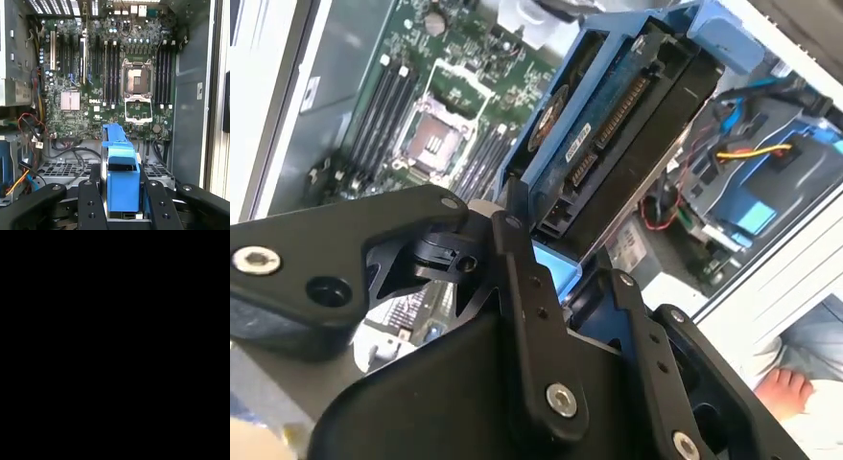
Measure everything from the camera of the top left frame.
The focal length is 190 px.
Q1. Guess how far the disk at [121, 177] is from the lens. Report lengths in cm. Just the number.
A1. 12.2

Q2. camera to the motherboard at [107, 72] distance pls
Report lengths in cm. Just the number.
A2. 44.3

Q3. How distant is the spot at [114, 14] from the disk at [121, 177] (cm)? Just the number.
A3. 40.9

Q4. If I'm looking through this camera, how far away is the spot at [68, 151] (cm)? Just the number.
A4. 44.0

